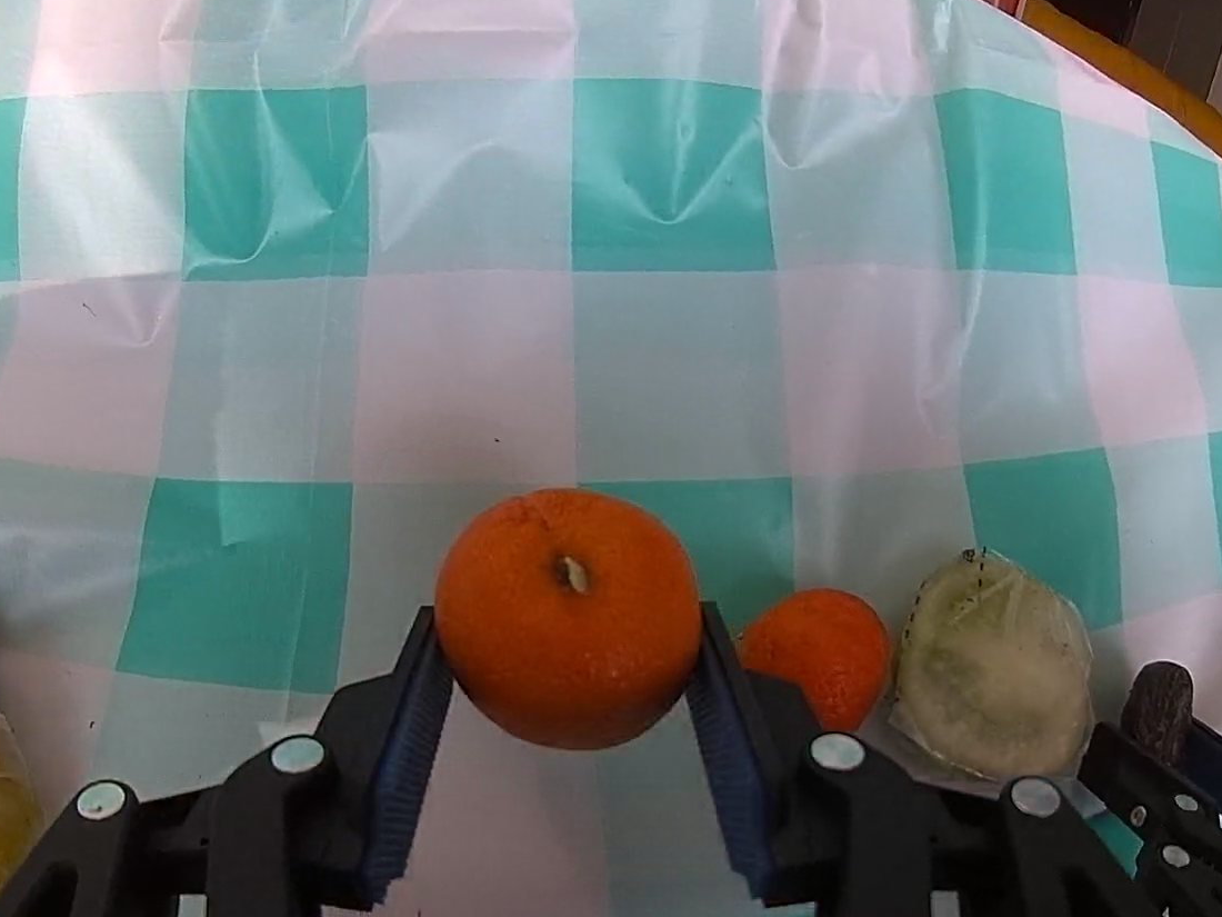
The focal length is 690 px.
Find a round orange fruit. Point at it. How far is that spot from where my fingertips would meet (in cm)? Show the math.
Where the fingertips would meet: pixel (571, 633), depth: about 13.1 cm
Round orange fruit: pixel (564, 606), depth: about 9.8 cm
Ahead = object depth - fingertip depth = 9.8 - 13.1 = -3.3 cm
Right of the fingertips: about -0.1 cm
Down from the fingertips: about -1.3 cm
Distance = sqrt(ahead^2 + right^2 + down^2) = sqrt((-3.3)^2 + (-0.1)^2 + (-1.3)^2) = 3.5 cm
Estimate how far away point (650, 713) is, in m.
0.100
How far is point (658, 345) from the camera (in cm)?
17.9
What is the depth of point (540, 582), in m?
0.100
